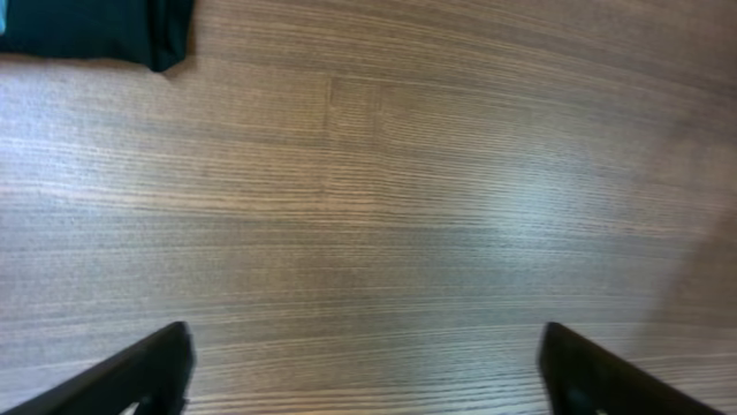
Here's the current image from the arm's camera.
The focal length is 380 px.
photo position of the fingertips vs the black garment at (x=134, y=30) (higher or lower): lower
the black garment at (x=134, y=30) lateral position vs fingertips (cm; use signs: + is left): +12.5
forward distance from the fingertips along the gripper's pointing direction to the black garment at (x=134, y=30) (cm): 14.7
